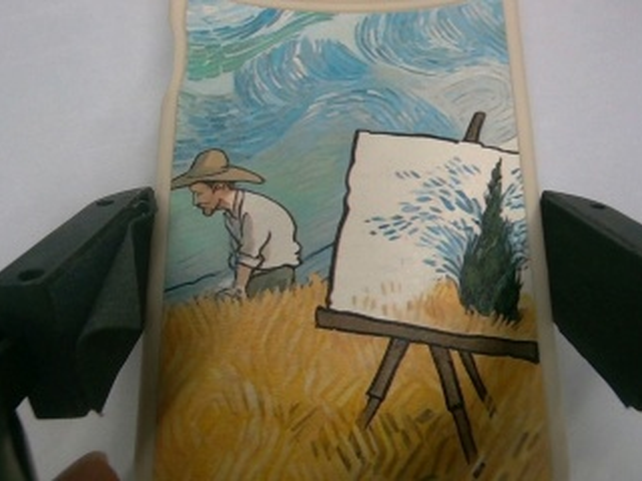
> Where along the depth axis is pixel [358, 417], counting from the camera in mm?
74
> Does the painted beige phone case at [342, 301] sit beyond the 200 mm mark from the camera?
No
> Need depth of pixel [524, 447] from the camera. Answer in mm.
74
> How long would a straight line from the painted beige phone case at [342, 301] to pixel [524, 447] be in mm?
40
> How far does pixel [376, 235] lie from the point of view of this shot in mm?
83
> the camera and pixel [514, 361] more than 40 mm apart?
Yes
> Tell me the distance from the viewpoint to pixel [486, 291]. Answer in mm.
80
